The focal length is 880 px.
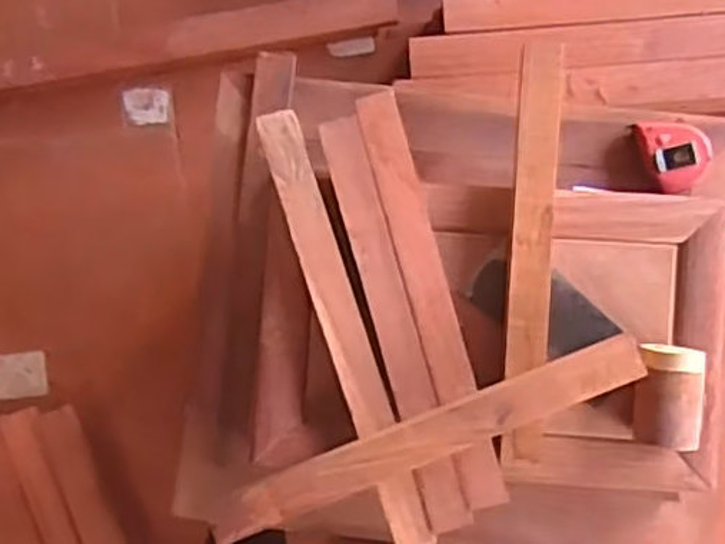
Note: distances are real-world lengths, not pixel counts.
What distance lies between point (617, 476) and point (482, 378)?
136 millimetres

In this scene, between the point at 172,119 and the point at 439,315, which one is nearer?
the point at 439,315

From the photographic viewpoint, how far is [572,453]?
700mm

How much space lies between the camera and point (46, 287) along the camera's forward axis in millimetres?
1331

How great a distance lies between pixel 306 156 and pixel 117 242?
0.70 m

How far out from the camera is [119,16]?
1.33 metres

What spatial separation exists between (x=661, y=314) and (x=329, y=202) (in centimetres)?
28.2

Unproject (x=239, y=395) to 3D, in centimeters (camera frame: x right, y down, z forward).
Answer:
(-10.8, 10.9, 78.4)

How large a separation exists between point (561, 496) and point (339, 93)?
0.41 meters

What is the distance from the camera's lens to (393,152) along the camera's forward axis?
0.69 meters

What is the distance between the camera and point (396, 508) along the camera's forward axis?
67.6 centimetres

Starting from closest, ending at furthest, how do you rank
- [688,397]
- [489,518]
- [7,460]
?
[688,397] → [489,518] → [7,460]

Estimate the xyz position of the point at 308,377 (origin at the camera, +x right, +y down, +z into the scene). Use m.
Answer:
(-0.044, 0.086, 0.726)

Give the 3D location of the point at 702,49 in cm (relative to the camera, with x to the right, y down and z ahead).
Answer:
(45.7, -29.9, 116.4)

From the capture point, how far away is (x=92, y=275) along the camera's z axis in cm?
133.2

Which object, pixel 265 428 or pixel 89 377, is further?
pixel 89 377

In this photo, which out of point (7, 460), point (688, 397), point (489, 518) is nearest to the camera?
point (688, 397)

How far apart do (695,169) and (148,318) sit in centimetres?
85.1

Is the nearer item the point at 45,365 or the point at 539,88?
the point at 539,88

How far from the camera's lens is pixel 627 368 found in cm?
63.8

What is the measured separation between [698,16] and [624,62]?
0.11 m

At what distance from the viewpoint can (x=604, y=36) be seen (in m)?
1.17

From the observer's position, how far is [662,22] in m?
1.16
